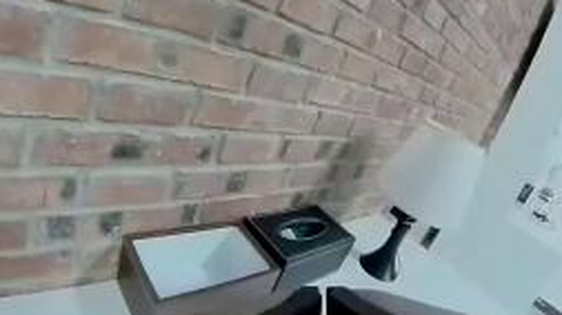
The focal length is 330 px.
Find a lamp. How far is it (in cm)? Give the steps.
Pixel: (429, 178)
Edges: (380, 188), (453, 225)
Size in the image = √((453 − 380)² + (225 − 188)²) = 82 px
Actual size ≈ 16.7 cm
Distance = focal length × actual size / size in the image = 330 × 16.7 / 82 = 67.2 cm
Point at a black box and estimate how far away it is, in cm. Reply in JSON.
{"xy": [309, 245], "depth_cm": 57.5}
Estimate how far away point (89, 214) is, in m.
0.370
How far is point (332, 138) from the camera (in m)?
0.673
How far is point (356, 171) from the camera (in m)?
0.820
